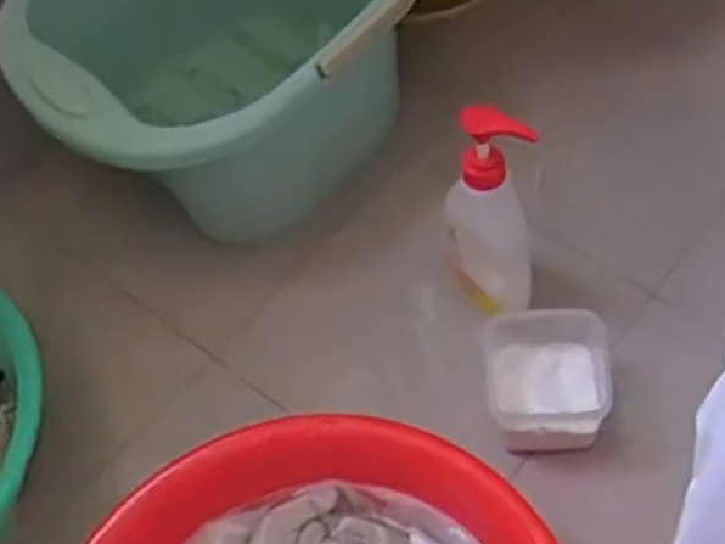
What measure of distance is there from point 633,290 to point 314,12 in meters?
0.470

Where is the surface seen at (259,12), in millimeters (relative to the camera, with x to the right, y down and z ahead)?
(-110, -284, 1071)

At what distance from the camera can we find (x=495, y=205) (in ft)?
2.645

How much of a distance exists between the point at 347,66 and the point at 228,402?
32.7 centimetres

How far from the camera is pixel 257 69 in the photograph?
3.702 feet

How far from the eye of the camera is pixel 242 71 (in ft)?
3.666

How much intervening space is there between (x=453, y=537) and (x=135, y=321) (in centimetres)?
38.5

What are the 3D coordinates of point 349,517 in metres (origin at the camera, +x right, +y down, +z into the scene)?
(-0.009, 0.193, 0.749)

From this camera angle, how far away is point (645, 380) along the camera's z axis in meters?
0.809

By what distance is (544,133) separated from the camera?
93.3cm

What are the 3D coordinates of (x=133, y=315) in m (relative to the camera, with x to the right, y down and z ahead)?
(-0.217, 0.043, 0.939)

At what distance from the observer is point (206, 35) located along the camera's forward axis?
42.33 inches

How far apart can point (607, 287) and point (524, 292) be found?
0.134 meters

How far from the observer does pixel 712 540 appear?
0.396 meters

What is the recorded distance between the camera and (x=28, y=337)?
0.827m

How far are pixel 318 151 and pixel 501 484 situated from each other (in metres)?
0.352

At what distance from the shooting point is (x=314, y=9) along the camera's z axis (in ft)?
3.542

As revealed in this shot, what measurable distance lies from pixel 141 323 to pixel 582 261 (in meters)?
0.435
